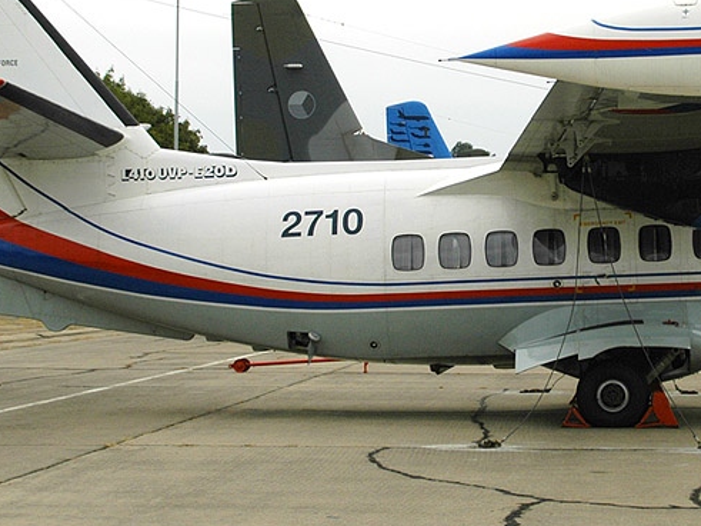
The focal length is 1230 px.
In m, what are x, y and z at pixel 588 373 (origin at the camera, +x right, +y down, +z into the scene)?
(2.73, 1.27, 13.93)

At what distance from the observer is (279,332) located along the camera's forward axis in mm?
15253

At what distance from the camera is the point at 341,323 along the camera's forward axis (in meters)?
15.0

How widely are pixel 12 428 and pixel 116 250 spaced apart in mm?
2463

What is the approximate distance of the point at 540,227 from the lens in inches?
568

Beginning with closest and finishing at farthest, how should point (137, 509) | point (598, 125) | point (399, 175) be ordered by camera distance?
point (137, 509) < point (598, 125) < point (399, 175)

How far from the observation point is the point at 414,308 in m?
14.7

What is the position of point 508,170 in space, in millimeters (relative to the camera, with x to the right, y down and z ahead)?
(1883, -1094, 14466)

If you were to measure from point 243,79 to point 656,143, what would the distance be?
11514 millimetres

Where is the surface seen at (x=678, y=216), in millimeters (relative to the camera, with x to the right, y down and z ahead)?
(3744, -521, 13696)

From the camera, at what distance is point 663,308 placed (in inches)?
551

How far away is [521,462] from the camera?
1139cm

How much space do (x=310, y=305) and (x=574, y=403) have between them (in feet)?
11.2

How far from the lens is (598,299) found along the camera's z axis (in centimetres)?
1413

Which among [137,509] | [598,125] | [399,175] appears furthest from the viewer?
[399,175]

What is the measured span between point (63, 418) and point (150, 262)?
2.08m

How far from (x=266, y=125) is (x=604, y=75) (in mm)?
13122

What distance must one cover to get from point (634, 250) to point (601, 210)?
0.61 m

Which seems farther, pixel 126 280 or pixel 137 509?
pixel 126 280

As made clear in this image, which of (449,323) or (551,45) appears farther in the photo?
(449,323)

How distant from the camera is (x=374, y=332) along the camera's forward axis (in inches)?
587

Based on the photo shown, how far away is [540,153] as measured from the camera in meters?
14.1

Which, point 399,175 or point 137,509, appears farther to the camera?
point 399,175
